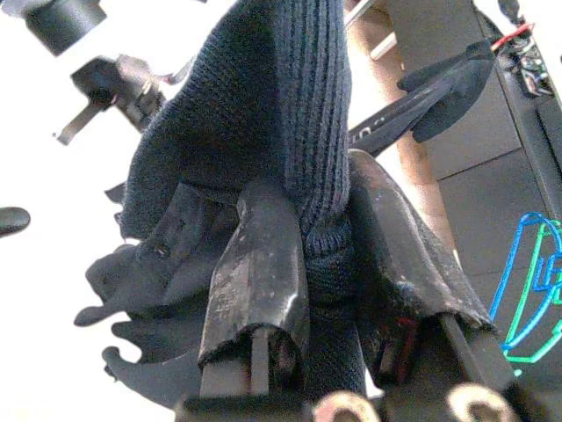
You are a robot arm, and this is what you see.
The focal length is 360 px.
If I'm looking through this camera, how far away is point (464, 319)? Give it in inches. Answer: 2 in
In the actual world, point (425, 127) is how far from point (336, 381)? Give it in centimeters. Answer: 63 cm
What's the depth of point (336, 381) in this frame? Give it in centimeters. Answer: 8 cm
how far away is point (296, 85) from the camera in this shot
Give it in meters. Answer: 0.06 m
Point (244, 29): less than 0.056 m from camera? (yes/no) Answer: no
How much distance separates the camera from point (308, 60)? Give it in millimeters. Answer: 63 mm
